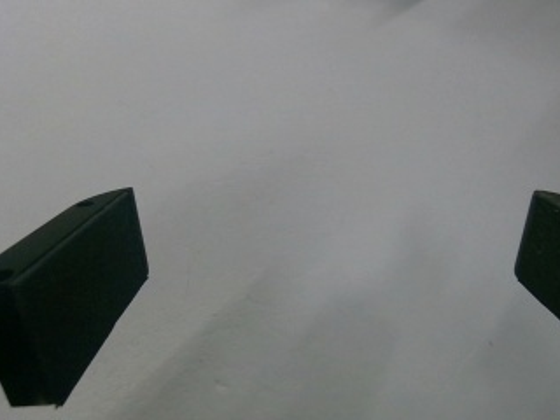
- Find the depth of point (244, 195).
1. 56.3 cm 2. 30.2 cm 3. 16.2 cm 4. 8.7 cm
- 3
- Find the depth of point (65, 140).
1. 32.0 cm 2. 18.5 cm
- 2
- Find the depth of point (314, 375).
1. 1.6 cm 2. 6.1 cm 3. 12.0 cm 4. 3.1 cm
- 3
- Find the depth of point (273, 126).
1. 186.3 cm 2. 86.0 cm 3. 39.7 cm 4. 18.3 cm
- 4
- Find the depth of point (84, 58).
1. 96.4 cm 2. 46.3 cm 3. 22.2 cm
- 3
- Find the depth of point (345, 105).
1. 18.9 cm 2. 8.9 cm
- 1
